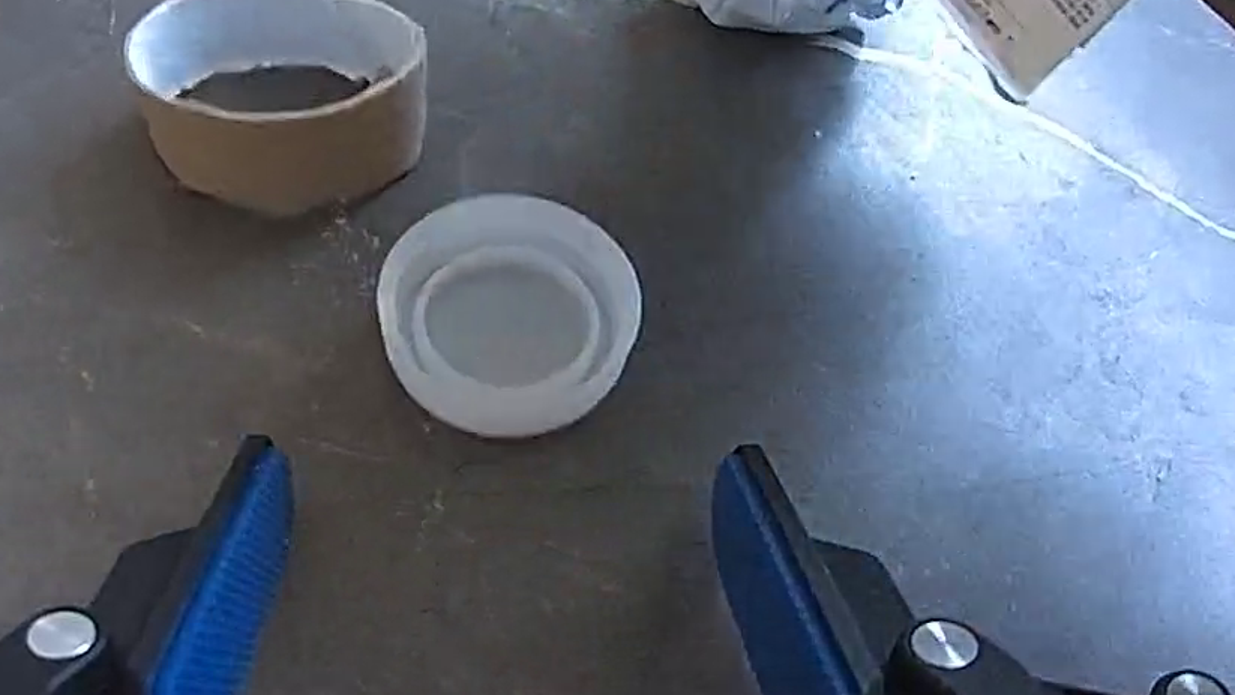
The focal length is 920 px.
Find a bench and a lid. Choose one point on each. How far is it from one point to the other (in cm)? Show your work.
Bench: at (1028, 371), depth ≈ 14.7 cm
Lid: at (510, 315), depth ≈ 14.6 cm
Difference in the image plane ≈ 9.6 cm
Depth difference = 14.7 − 14.6 = 0.1 cm
Total distance = √(difference in the image plane² + depth difference²) = √(9.6² + 0.1²) = 9.6 cm
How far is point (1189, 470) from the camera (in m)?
0.13
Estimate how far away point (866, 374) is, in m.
0.15
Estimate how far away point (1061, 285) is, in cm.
16.0
